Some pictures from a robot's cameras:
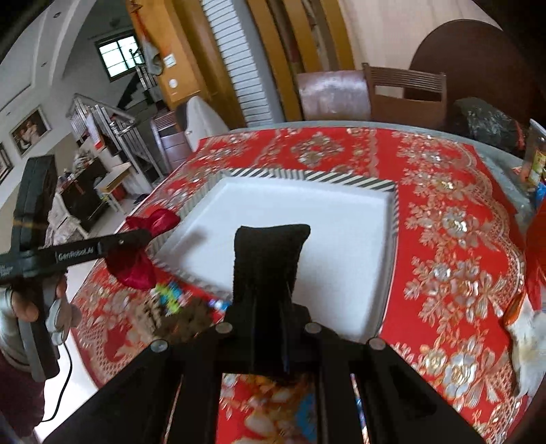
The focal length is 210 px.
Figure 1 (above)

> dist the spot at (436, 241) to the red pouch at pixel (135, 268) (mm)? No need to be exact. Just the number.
360
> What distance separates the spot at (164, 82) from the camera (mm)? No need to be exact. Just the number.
1004
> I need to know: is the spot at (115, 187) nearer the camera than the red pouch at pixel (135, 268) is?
no
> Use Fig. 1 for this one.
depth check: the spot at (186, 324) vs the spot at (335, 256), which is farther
spot at (335, 256)
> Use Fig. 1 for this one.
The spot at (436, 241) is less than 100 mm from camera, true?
no
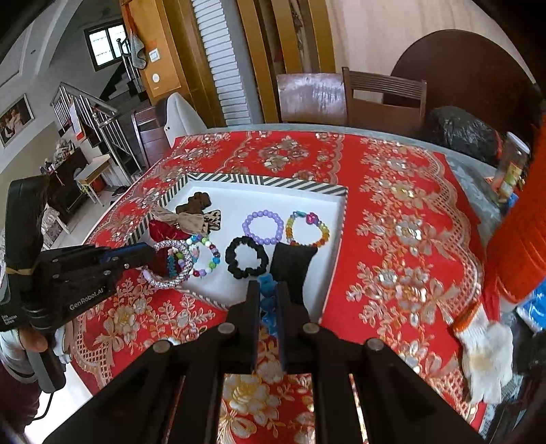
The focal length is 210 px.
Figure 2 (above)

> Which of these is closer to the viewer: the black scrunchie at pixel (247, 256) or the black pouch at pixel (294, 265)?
black pouch
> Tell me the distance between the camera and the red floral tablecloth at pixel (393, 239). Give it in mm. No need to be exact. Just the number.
266
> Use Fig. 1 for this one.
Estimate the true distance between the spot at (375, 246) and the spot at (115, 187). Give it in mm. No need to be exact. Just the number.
2785
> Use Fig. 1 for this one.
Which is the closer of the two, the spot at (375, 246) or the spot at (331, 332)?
spot at (331, 332)
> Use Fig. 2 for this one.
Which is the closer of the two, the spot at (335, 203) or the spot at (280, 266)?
spot at (280, 266)
